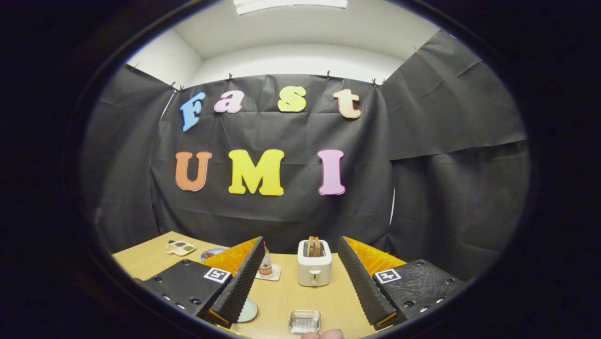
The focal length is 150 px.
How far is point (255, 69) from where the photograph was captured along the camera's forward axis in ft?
2.982

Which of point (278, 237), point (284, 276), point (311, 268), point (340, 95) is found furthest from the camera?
point (340, 95)

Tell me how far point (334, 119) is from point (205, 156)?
0.855 metres

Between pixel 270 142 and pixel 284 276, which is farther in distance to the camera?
pixel 270 142

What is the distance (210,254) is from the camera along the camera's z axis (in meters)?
0.515

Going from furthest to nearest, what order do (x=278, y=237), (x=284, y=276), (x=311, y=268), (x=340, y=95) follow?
(x=340, y=95) > (x=278, y=237) > (x=284, y=276) > (x=311, y=268)

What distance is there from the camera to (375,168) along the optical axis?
83.1 cm

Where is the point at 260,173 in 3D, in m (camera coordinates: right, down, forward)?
(-0.249, 0.012, 0.831)

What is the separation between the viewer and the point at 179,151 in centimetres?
76.5

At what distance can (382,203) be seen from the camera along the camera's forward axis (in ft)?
2.647

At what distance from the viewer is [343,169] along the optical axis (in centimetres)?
85.3

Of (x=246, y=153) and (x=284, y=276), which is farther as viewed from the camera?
(x=246, y=153)

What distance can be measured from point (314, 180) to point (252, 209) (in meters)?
0.405

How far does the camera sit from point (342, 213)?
0.851 m

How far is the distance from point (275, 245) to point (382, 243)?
67.9 cm

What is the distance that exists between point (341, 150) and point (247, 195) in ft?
2.028

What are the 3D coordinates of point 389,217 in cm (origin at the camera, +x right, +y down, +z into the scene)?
(52.0, 32.6, 78.9)

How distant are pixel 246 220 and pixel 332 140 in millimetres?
744

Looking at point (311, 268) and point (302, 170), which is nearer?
point (311, 268)

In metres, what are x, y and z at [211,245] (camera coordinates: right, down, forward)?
(-0.556, 0.497, 0.660)

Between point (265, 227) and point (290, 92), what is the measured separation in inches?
39.35

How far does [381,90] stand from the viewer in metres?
0.857

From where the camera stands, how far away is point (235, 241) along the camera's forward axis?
0.773 metres
